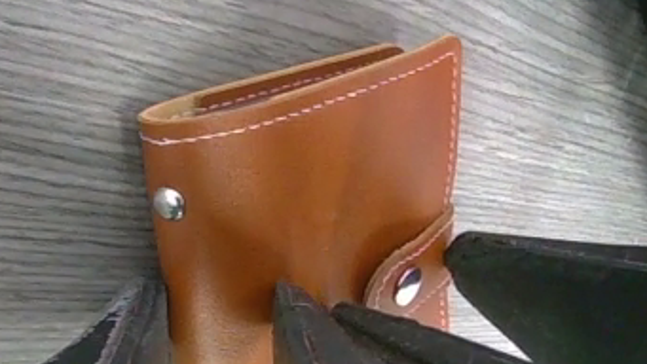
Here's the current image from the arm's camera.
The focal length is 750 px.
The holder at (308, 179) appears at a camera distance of 0.142 m.
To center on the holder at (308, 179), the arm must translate right.
